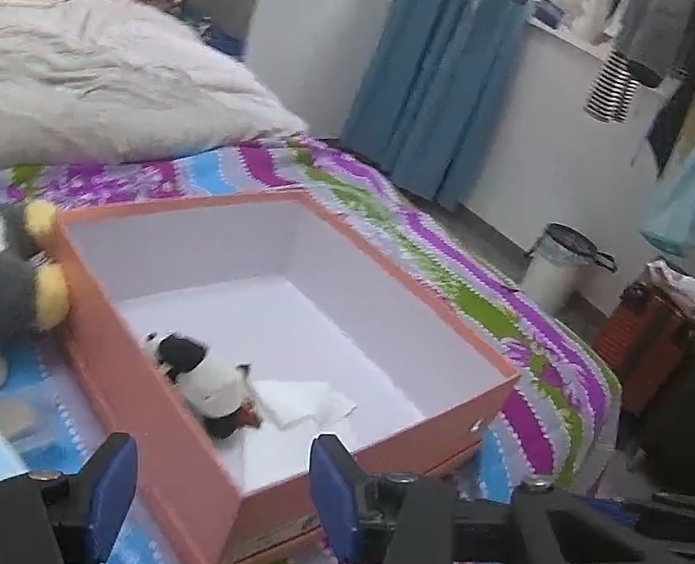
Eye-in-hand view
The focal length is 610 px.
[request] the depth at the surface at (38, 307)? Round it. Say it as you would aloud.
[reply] forty-seven centimetres
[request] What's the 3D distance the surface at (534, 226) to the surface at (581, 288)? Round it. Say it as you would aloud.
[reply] thirty-three centimetres
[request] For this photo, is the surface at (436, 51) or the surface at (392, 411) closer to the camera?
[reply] the surface at (392, 411)
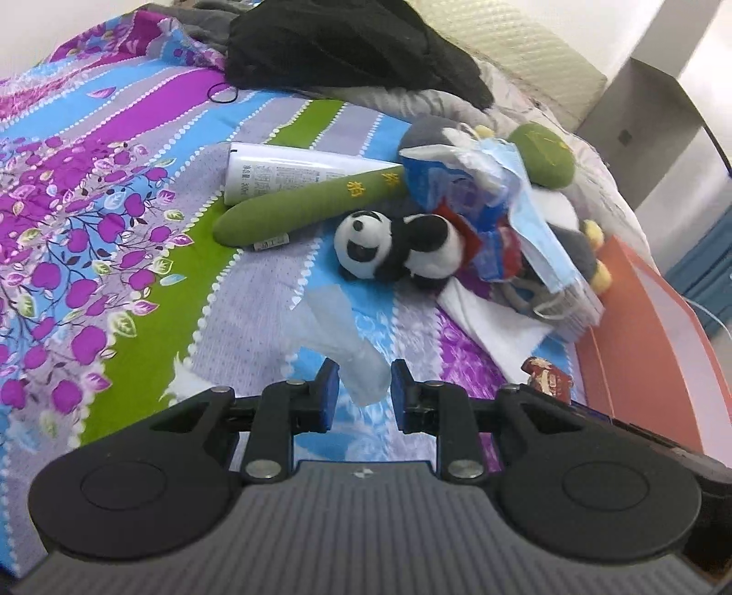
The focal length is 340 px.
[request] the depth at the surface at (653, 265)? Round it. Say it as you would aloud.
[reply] eighty centimetres
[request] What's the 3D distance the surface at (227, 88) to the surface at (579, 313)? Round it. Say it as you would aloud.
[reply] fifty-seven centimetres
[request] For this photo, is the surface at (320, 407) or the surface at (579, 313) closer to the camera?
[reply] the surface at (320, 407)
